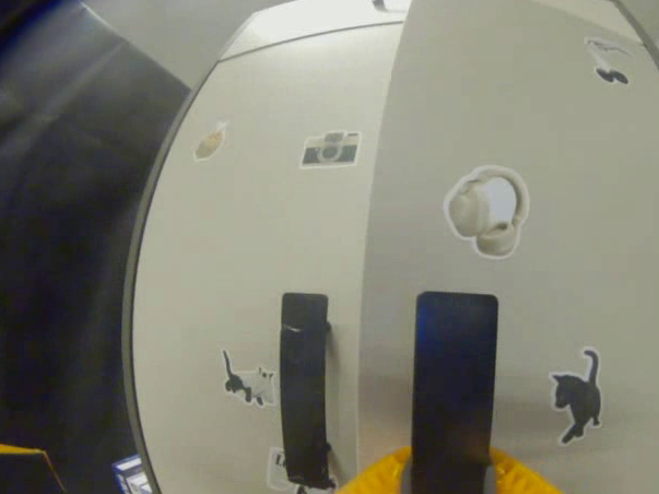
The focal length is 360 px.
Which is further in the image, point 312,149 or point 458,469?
point 312,149

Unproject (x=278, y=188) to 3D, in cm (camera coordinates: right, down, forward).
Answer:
(-4.5, -5.5, 29.0)

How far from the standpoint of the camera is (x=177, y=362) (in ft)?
0.931

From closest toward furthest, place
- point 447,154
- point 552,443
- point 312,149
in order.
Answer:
point 552,443, point 447,154, point 312,149

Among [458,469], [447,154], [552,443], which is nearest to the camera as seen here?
[458,469]

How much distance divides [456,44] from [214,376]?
371mm

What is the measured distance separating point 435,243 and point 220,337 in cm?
19.1

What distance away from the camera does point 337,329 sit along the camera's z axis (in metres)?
0.237

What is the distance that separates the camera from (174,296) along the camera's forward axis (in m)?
0.301

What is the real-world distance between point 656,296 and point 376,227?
0.619 feet

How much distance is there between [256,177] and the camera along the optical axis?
0.303 meters

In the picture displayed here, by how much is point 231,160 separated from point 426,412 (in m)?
0.300

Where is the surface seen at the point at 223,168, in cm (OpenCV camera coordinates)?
(-10.6, -8.6, 32.3)

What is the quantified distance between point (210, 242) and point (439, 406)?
25.2 centimetres

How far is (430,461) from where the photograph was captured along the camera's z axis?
10.1cm

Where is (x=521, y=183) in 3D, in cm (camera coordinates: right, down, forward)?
(11.5, -5.0, 19.0)

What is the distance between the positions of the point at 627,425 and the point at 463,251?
0.170 meters

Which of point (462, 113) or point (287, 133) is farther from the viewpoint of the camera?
point (287, 133)

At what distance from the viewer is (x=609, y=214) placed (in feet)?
0.554

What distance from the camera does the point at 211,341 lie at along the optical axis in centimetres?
27.5

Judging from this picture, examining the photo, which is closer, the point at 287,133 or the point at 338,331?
the point at 338,331

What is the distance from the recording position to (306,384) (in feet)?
0.671

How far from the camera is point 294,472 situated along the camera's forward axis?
190 mm
